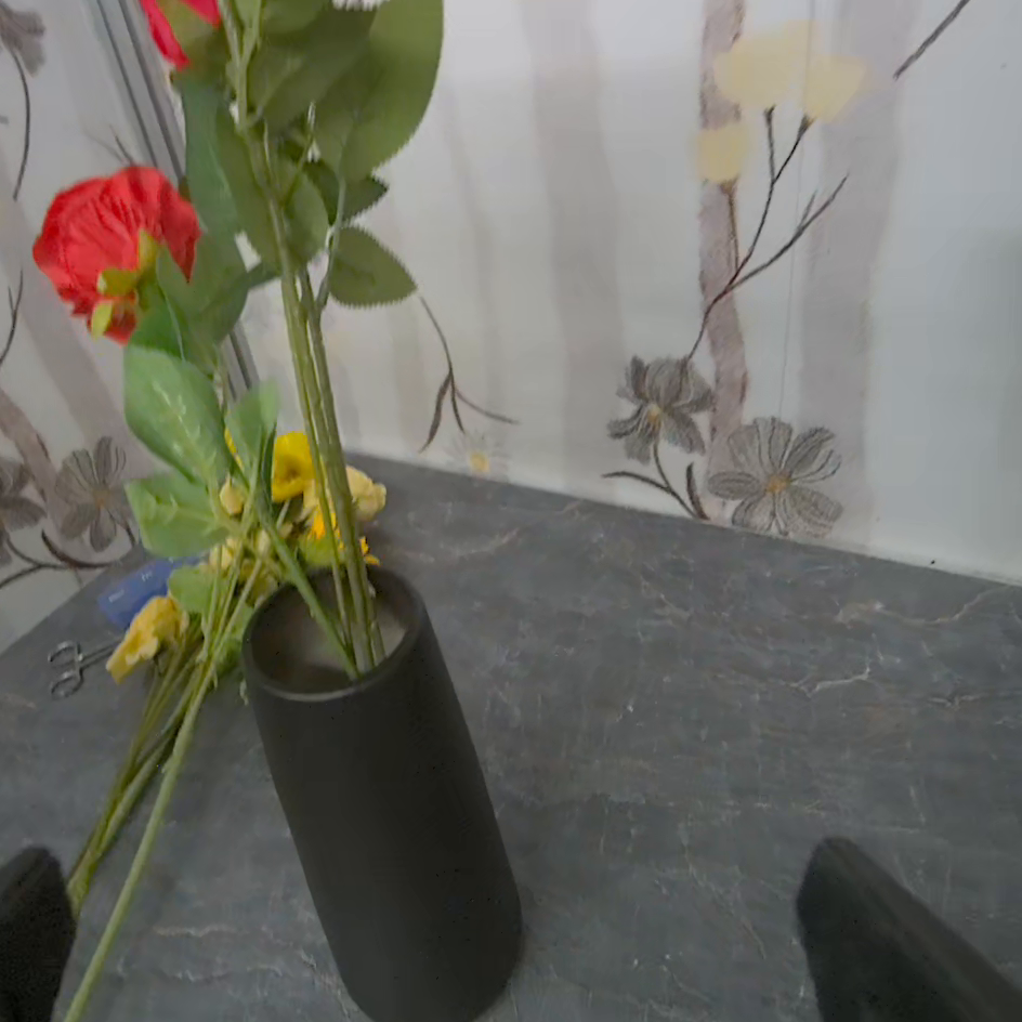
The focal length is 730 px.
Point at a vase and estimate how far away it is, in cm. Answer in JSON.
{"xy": [367, 746], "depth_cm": 26.8}
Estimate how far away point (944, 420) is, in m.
0.51
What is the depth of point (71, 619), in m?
0.68
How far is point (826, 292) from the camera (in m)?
0.52
